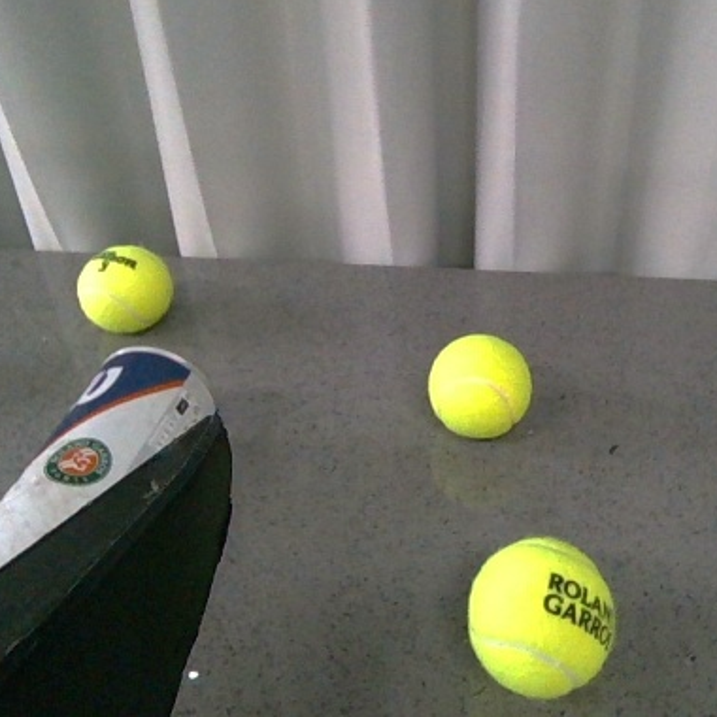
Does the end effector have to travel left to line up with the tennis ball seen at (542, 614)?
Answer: No
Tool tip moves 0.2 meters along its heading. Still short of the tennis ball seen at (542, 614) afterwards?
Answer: No
